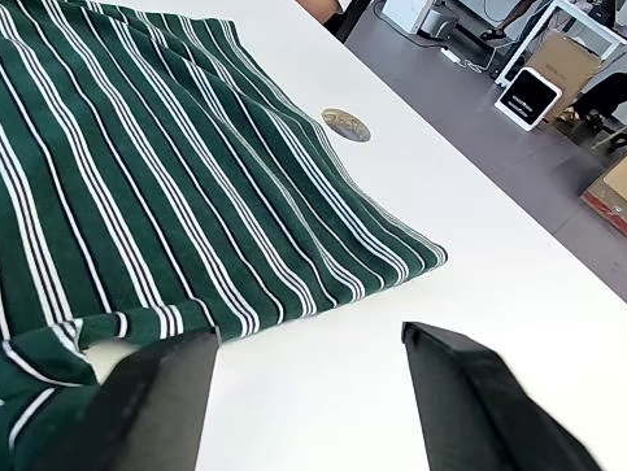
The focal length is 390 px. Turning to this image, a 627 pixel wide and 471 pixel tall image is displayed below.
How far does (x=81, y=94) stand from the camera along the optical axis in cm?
26.8

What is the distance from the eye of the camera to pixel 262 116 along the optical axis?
13.10 inches

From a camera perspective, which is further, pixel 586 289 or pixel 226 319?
pixel 586 289

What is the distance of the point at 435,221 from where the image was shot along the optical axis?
1.121ft

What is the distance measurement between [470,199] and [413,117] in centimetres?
13.6

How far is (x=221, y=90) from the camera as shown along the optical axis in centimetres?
33.7

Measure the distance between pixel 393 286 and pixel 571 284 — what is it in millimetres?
203

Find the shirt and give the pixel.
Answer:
(68, 209)

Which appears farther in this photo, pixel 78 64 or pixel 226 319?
pixel 78 64

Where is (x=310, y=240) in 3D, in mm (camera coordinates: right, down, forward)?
(-2, 4, 258)

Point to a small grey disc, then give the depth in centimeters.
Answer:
(344, 125), 39.9 centimeters

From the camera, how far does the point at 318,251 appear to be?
25.3 cm

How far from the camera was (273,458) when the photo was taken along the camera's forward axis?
157 millimetres

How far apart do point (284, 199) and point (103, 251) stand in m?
0.123

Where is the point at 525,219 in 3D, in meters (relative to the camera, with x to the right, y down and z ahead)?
(0.215, -0.015, 0.399)

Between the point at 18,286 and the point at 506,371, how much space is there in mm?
182

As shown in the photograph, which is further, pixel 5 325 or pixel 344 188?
pixel 344 188

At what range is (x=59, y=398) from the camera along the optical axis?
0.449 feet

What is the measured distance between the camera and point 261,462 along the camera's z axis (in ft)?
0.506
